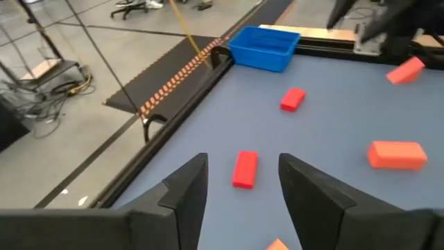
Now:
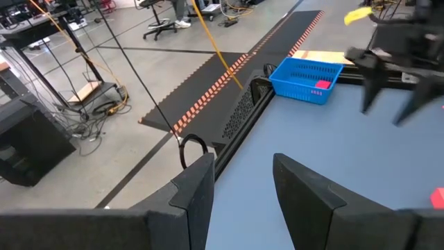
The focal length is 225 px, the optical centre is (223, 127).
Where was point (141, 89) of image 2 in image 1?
[105, 69]
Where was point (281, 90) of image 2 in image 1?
[240, 58]
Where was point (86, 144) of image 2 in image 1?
[42, 125]
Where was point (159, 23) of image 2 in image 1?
[128, 2]
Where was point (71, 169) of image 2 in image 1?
[23, 153]
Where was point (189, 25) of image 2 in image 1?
[161, 6]
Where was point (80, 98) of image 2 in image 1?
[35, 76]
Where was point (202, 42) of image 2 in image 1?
[173, 24]
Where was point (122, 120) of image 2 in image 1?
[84, 101]
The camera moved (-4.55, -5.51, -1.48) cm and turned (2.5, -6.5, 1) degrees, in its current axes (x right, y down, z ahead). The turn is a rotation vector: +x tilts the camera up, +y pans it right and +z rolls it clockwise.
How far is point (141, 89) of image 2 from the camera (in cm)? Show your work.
Match in image 1: (105, 69)
Lens distortion: small
Without the rotation = (105, 69) rotated by (-2.5, 6.5, -1) degrees = (136, 84)
Parallax in x = 136 - 141 = -5 px, too small to triangulate
Depth ~ 274.7 cm
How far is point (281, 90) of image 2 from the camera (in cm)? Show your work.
Match in image 1: (240, 58)
Lens distortion: small
Without the rotation = (240, 58) rotated by (-2.5, 6.5, -1) degrees = (264, 67)
Parallax in y = 67 - 90 = -23 px
Pixels from centre = 67 - 127 = -60 px
Depth = (focal length * move down - pixels from centre * move ahead) / parallax = (225 * (-5.51) - (-60) * (-1.48)) / (-23) = (-1239.75 - 88.8) / (-23) = -1328.55 / (-23) = 57.8 cm
